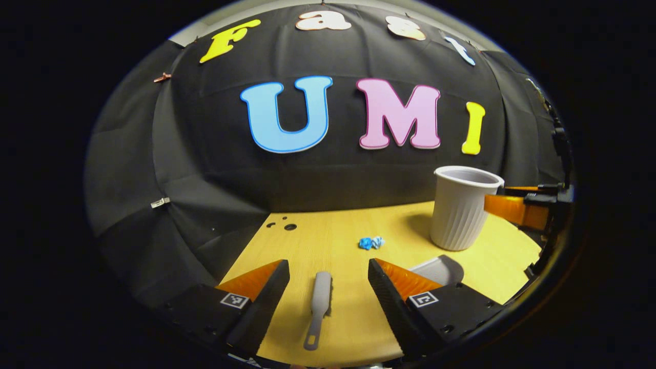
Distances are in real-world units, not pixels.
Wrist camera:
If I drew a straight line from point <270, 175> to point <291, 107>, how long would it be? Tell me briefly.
As the crow flies, point <270, 175> to point <291, 107> is 31.5 cm.
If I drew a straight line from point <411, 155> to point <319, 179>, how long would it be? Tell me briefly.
As the crow flies, point <411, 155> to point <319, 179> is 40.9 cm.
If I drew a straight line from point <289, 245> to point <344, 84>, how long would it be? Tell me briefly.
As the crow flies, point <289, 245> to point <344, 84> is 68.3 cm.
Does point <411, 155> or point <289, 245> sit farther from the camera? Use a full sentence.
Of point <411, 155> and point <289, 245>, the one farther from the camera is point <411, 155>.
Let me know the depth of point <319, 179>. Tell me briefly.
Point <319, 179> lies at roughly 66.5 cm from the camera.
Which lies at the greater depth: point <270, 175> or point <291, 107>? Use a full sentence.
Between point <270, 175> and point <291, 107>, the object deeper in the scene is point <270, 175>.
